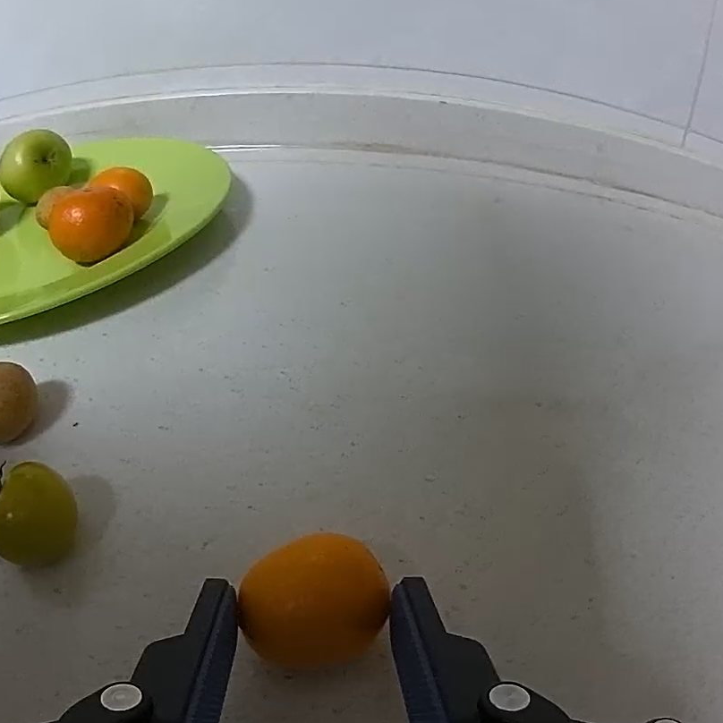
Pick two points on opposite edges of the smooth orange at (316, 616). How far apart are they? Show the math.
Actual span ≈ 3.0 cm
Edges: (304, 535), (324, 666)
Span in the image = sqrt((324 - 304)^2 + (666 - 535)^2) = 133 px
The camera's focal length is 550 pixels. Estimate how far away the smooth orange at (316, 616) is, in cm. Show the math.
Depth = focal length * actual span / span in the image = 550 * 3.0 / 133 = 12.4 cm
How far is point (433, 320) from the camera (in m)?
0.223
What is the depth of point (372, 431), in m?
0.184
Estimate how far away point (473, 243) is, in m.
0.268
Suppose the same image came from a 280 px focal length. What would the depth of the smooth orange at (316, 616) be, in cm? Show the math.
Depth = focal length * actual span / span in the image = 280 * 3.0 / 133 = 6.3 cm
